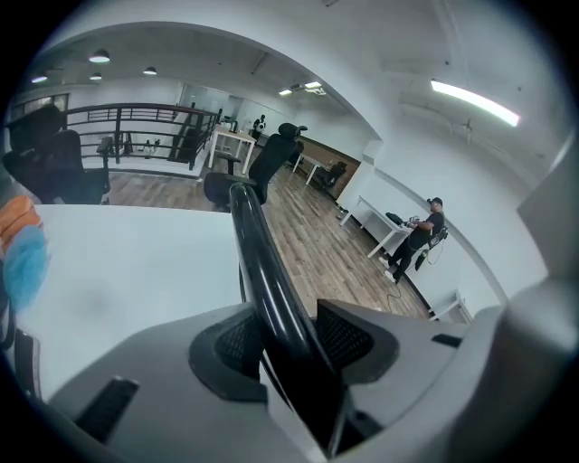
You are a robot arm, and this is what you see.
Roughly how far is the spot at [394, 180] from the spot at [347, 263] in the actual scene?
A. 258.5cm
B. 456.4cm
A. 258.5cm
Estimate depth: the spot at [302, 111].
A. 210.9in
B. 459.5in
A. 210.9in
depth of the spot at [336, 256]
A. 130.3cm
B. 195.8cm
B. 195.8cm
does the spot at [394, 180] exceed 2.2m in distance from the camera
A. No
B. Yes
B. Yes
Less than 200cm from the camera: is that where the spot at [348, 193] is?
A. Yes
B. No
B. No
